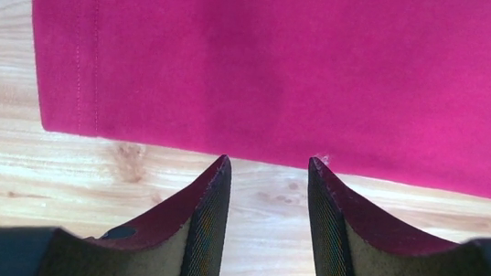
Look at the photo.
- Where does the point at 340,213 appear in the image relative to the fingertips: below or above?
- Below.
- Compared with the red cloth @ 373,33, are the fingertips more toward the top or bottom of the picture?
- Bottom.
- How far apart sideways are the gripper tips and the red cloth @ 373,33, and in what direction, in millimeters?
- 48 mm to the right.
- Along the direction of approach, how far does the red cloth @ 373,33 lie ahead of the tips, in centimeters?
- About 5.7 cm.
